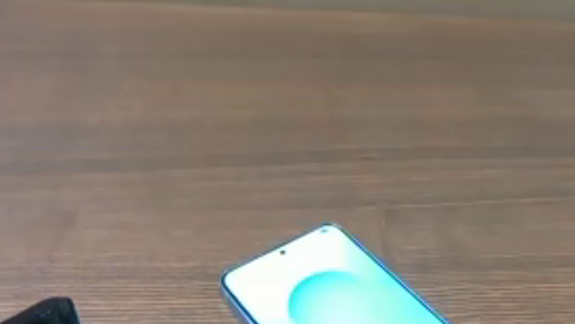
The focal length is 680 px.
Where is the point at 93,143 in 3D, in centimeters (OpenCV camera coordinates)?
(-11.3, -1.3, 43.5)

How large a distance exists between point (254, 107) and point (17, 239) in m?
0.168

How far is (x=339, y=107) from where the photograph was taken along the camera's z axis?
1.559 ft

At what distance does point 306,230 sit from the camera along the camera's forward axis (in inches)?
14.65

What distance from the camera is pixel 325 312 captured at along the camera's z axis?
315 millimetres

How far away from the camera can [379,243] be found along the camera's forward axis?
364 mm

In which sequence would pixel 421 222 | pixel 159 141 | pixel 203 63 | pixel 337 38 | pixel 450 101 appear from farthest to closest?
pixel 337 38 → pixel 203 63 → pixel 450 101 → pixel 159 141 → pixel 421 222

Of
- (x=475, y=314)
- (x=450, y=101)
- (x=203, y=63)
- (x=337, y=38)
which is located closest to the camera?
(x=475, y=314)

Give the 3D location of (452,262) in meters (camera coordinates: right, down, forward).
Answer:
(0.086, 0.053, 0.351)

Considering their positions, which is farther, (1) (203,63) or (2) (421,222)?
(1) (203,63)

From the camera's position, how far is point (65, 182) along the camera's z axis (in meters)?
0.405

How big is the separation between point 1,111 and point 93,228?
13.4 centimetres

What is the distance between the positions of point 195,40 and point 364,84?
0.144 metres

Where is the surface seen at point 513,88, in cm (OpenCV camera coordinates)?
(17.5, -5.6, 50.4)

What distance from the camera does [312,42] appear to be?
55.8 centimetres

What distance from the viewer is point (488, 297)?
33.1 centimetres

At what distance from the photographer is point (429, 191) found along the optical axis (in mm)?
399

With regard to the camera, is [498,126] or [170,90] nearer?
[498,126]

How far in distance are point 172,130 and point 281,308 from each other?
0.169 meters

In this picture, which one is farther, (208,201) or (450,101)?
(450,101)

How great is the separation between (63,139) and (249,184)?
12.0 centimetres

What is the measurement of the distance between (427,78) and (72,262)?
28.4 centimetres

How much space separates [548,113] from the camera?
1.551ft
